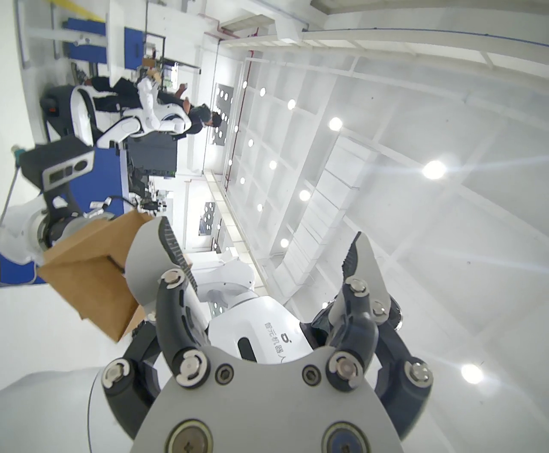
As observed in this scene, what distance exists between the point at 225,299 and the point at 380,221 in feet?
22.454

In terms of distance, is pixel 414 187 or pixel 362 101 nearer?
pixel 414 187

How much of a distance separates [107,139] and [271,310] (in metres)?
2.465

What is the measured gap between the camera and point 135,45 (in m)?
2.024

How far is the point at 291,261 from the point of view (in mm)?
7619

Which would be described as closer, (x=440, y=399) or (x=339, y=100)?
(x=440, y=399)

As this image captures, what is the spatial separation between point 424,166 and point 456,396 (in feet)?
19.155

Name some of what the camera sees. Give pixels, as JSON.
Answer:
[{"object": "carton", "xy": [85, 275]}]

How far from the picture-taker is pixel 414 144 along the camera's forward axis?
5.569m

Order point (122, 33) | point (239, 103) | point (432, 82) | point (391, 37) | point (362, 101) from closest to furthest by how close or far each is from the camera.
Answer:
1. point (122, 33)
2. point (391, 37)
3. point (432, 82)
4. point (362, 101)
5. point (239, 103)

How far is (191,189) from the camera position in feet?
28.041

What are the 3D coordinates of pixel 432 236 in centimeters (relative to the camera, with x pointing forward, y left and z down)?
(519.4, -430.1, 10.1)

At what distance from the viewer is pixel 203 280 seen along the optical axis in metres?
0.571

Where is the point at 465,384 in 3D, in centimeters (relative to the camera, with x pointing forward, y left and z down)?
(430.4, -465.7, 357.6)

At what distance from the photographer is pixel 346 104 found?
6575 millimetres

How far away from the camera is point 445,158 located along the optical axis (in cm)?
507.1

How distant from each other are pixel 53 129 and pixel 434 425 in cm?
901.6

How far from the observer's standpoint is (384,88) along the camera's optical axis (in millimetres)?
5764
